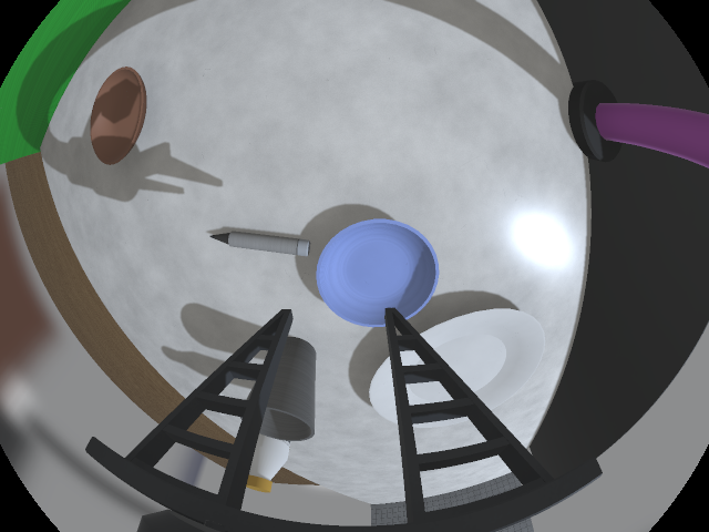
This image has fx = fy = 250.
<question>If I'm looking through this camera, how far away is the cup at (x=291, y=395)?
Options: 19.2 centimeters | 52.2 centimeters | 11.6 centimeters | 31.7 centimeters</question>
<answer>19.2 centimeters</answer>
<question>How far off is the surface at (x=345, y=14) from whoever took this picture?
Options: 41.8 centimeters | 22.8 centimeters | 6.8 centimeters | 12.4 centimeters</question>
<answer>12.4 centimeters</answer>
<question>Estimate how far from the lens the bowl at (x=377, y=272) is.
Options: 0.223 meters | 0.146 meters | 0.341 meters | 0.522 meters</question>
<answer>0.223 meters</answer>
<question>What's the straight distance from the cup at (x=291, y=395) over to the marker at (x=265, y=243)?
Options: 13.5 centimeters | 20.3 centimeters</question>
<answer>13.5 centimeters</answer>
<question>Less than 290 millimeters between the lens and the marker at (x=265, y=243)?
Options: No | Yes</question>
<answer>Yes</answer>
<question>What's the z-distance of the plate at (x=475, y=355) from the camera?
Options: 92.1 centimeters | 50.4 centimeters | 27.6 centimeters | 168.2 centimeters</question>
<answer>27.6 centimeters</answer>
